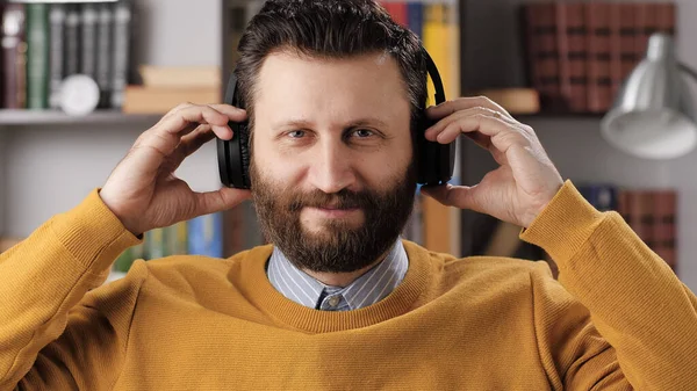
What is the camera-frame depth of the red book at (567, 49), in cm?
298.6
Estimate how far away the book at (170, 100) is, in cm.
290.0
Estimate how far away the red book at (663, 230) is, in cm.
305.7
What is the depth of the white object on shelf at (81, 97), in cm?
296.7
